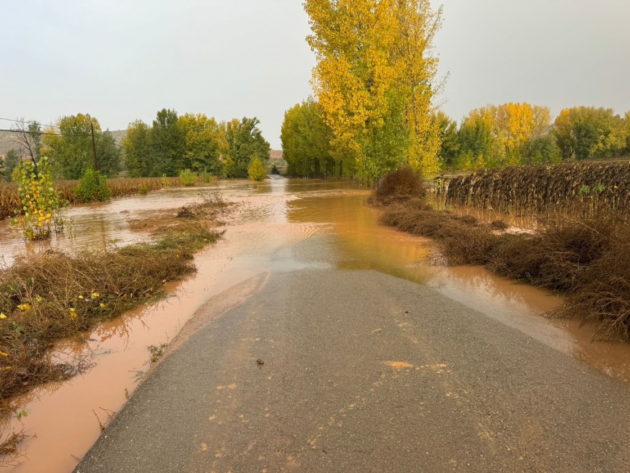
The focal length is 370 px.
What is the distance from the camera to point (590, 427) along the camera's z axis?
274 centimetres

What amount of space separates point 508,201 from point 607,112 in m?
68.2

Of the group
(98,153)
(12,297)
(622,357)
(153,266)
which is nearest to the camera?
(622,357)

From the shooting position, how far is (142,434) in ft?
9.74

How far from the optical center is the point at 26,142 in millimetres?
48812

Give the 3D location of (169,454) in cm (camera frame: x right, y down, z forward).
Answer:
(-107, 160, 271)

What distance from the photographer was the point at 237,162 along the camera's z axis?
7894 cm

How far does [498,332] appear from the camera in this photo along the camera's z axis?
4484 millimetres

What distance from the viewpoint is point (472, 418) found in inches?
114

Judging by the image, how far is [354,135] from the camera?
910 inches

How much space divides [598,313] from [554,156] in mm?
42842

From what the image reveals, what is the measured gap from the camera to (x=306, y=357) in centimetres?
403

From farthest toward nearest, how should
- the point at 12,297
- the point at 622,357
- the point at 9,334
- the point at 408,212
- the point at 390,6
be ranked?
the point at 390,6 → the point at 408,212 → the point at 12,297 → the point at 9,334 → the point at 622,357

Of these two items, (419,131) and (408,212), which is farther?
(419,131)

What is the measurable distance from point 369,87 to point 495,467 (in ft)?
76.5

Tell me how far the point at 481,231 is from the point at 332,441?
6804 millimetres

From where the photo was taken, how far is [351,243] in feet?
33.9

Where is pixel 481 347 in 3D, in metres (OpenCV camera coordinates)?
(1.85, 1.22, 4.10)

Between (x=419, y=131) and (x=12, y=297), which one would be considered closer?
(x=12, y=297)

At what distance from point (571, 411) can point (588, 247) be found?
3878 mm

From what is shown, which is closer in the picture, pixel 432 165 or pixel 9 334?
pixel 9 334

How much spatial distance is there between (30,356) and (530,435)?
5132mm

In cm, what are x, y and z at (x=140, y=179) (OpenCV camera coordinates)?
(-2277, -747, 4841)
